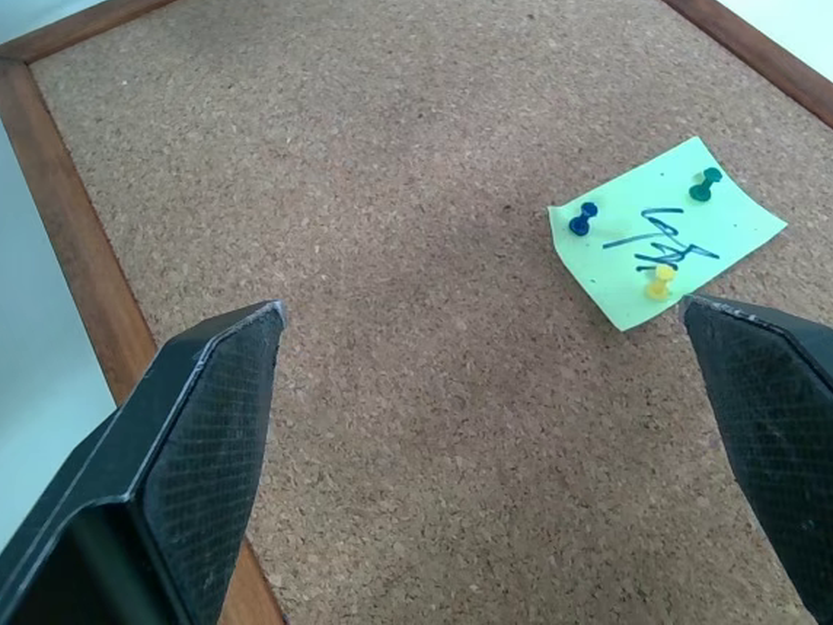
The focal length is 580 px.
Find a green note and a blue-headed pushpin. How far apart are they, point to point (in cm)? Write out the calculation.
Green note: pixel (647, 225), depth ≈ 21.2 cm
Blue-headed pushpin: pixel (699, 191), depth ≈ 21.6 cm
Difference in the image plane ≈ 2.5 cm
Depth difference = 21.6 − 21.2 = 0.4 cm
Straight-line distance = √(difference in the image plane² + depth difference²) = √(2.5² + 0.4²) = 2.5 cm
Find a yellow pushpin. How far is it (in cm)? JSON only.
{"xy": [657, 290], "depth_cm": 19.9}
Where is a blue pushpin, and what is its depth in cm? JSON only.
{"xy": [580, 223], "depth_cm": 21.2}
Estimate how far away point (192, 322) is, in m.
0.20
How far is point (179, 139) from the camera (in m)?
0.24
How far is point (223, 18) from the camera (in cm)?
27.5
